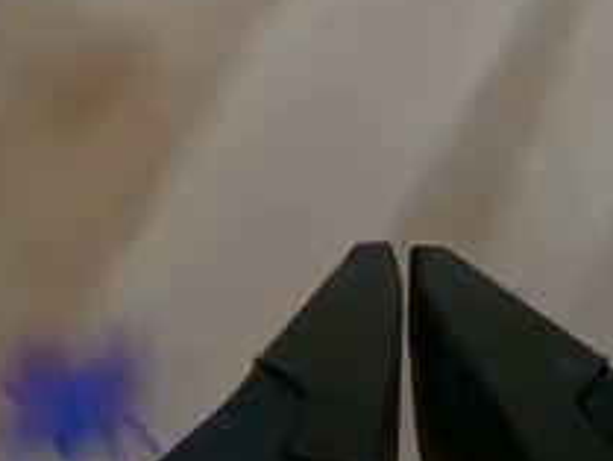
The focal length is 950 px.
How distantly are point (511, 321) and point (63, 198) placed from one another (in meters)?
0.088

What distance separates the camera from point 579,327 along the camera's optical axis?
0.207 meters

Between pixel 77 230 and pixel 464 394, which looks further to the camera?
pixel 77 230

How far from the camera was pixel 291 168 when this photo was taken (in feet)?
0.550

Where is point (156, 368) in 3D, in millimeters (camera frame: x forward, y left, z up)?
(167, 26, -23)

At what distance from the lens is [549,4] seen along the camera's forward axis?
0.182 meters

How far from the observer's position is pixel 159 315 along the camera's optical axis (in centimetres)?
16.5

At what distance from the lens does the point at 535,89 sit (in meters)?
0.186

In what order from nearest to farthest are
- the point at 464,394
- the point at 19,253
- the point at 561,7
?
the point at 464,394 → the point at 19,253 → the point at 561,7

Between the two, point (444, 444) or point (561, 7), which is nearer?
point (444, 444)

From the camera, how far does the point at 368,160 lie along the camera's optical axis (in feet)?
0.570

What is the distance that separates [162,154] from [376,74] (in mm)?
41

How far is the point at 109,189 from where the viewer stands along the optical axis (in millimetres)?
155

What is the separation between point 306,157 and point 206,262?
25mm

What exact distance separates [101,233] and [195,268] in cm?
1.8

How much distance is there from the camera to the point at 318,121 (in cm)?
16.7

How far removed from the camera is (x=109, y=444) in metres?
0.167

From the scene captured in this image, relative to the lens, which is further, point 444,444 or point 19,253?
point 19,253

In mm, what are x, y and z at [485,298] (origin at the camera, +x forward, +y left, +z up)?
(90, -17, -6)

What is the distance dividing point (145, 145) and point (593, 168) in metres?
0.096

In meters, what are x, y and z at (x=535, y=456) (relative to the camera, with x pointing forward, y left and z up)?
(0.065, -0.015, -0.015)

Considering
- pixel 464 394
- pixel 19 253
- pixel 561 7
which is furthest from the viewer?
pixel 561 7

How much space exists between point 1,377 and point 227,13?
0.069 metres
